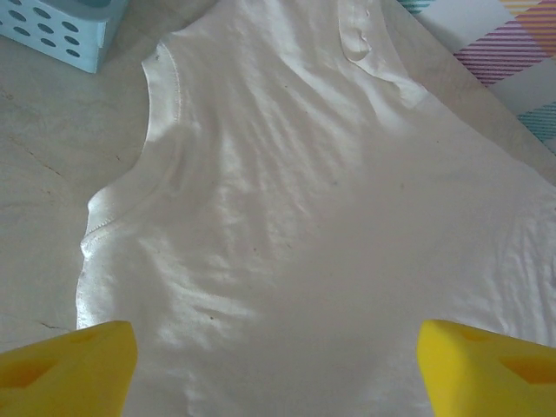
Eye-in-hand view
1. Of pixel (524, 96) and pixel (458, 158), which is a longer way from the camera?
pixel (524, 96)
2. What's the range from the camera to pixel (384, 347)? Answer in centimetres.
It's 34.9cm away.
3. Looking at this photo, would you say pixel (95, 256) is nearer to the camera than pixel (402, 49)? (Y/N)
Y
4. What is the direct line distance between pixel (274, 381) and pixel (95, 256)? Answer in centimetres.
~17.6cm
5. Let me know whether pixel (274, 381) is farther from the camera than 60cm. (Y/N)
N
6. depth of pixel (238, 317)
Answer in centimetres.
Maybe 28.1cm.
